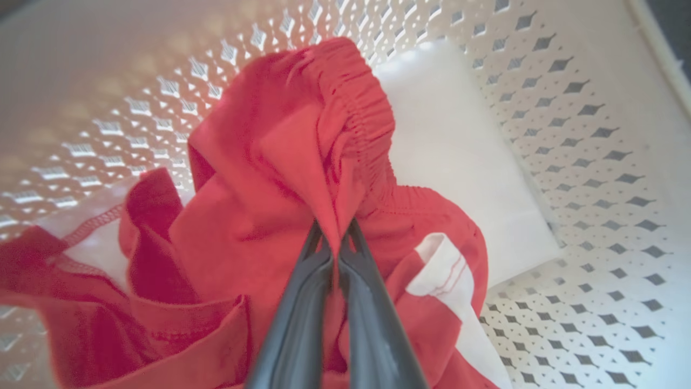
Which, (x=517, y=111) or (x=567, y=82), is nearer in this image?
(x=567, y=82)

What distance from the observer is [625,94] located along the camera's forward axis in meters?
0.104

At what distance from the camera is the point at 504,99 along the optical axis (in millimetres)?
145

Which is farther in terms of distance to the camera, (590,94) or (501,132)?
(501,132)

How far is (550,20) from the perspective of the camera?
0.107 metres

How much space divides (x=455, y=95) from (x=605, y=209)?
0.329 ft

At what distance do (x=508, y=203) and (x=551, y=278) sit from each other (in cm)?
5.6

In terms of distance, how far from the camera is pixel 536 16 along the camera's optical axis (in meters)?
0.109

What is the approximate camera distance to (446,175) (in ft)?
0.553

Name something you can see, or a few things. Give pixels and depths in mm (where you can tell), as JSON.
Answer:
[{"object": "basket", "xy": [594, 161], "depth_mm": 128}, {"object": "red shorts", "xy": [302, 135]}]

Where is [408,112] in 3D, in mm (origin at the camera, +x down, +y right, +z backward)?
(-45, 40, -161)

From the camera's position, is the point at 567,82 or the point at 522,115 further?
the point at 522,115

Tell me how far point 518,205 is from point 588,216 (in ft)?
0.123

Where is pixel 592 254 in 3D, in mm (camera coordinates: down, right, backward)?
(39, 144, -147)

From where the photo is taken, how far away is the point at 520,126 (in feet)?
0.489

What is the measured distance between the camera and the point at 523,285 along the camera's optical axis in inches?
7.10

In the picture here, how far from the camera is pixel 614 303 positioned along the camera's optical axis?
134 millimetres
